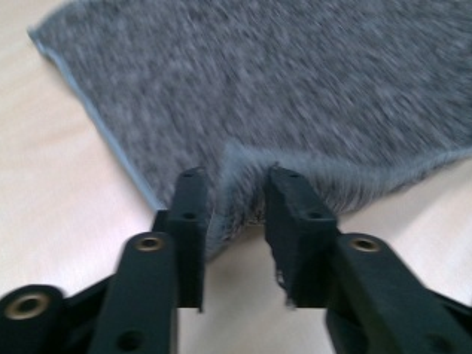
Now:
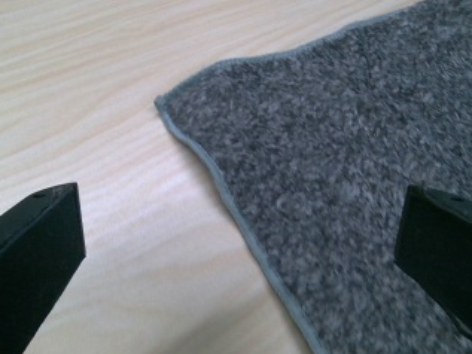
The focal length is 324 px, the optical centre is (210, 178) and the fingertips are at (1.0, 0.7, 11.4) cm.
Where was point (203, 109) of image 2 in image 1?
[65, 31]
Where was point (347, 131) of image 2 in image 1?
[181, 32]
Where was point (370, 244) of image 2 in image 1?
[180, 92]
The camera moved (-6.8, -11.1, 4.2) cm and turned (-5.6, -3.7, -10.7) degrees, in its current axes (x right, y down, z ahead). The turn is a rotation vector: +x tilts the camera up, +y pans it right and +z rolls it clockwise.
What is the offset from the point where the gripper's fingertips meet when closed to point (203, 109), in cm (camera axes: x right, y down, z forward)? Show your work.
Match in image 1: (65, 31)
Lens distortion: small
With the camera's turn undone = (65, 31) rotated by (5.6, 3.7, 10.7) degrees = (116, -29)
Disparity in y = -29 - 109 = -138 px
Pixels from centre = -29 - 178 = -207 px
Depth = (focal length * move down - pixels from centre * move ahead) / disparity = (324 * (-11.1) - (-207) * 4.2) / (-138) = (-3596.4 - (-869.4)) / (-138) = -2727 / (-138) = 19.8 cm
Right of the camera = (x - centre x) * depth / focal length = (203 - 210) * 19.8 / 324 = -0.4 cm
Down from the camera = (y - centre y) * depth / focal length = (109 - 178) * 19.8 / 324 = -4.2 cm
From the fingertips = (right, down, depth) - fingertips = (-0.4, -4.2, 19.8) - (1.0, 0.7, 11.4) = (-1.4, -4.9, 8.4) cm
Between the fingers? no
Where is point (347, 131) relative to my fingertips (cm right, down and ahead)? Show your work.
Match in image 1: (181, 32)
Lens distortion: small
With the camera's turn undone = (181, 32) rotated by (5.6, 3.7, 10.7) degrees = (233, -9)
Disparity in y = -9 - 131 = -140 px
Pixels from centre = -9 - 178 = -187 px
Depth = (focal length * move down - pixels from centre * move ahead) / disparity = (324 * (-11.1) - (-187) * 4.2) / (-140) = (-3596.4 - (-785.4)) / (-140) = -2811 / (-140) = 20.1 cm
Right of the camera = (x - centre x) * depth / focal length = (347 - 210) * 20.1 / 324 = 8.5 cm
Down from the camera = (y - centre y) * depth / focal length = (131 - 178) * 20.1 / 324 = -2.9 cm
From the fingertips = (right, down, depth) - fingertips = (8.5, -2.9, 20.1) - (1.0, 0.7, 11.4) = (7.5, -3.6, 8.7) cm
Between the fingers? no
